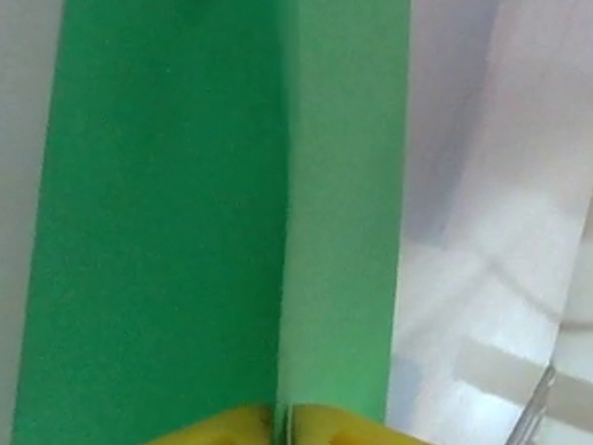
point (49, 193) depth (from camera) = 89 mm
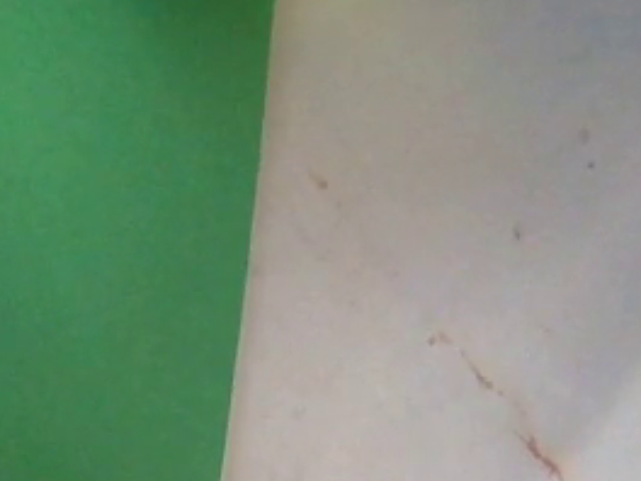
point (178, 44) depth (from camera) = 83 mm
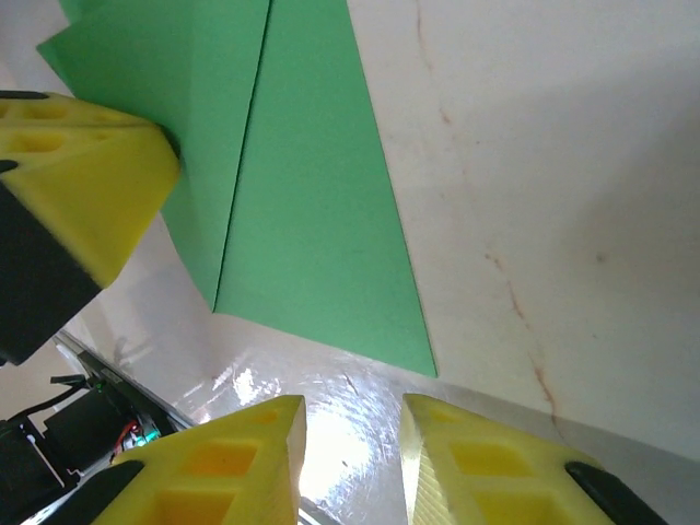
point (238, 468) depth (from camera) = 73 mm
